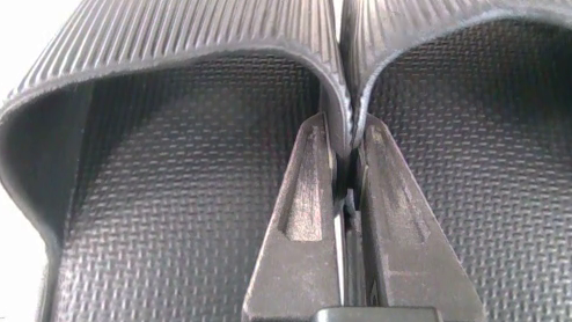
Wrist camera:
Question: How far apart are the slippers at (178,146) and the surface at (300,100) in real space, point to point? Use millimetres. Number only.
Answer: 53

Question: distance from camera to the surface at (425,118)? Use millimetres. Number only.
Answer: 155

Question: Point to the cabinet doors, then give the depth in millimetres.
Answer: Not in this picture.

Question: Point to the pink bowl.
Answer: Not found.

